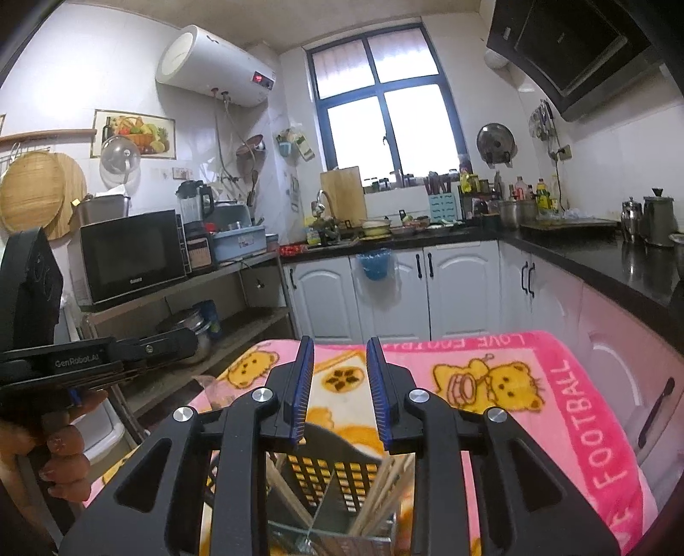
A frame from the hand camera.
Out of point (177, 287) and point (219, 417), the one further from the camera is point (177, 287).
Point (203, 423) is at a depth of 67 mm.
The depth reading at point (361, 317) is 1530 mm.
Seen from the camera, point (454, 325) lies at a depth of 1348 mm.
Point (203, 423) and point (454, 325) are 1466 mm apart.
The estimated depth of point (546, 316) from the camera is 635 mm.
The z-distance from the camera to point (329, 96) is 1889 mm.
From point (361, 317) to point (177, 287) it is 1017 mm.
